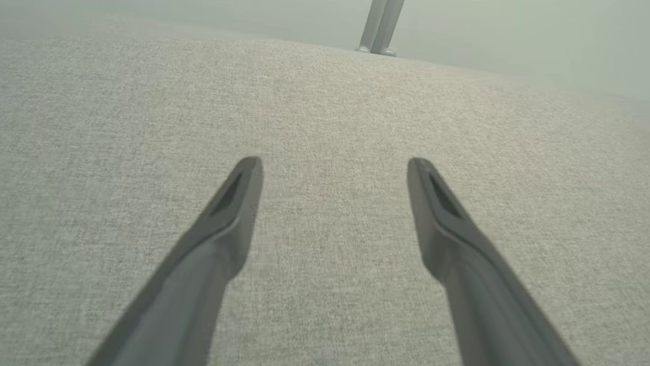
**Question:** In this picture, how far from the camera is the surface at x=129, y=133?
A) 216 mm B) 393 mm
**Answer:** A)

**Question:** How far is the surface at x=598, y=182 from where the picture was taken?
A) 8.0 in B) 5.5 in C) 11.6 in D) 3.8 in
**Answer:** C)

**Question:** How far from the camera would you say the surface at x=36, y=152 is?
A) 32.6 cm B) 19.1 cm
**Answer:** B)

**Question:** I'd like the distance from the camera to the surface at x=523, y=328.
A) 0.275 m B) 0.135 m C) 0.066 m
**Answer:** C)

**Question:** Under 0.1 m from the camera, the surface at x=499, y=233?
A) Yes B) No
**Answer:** B)

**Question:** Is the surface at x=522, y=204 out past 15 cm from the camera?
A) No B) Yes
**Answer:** B)

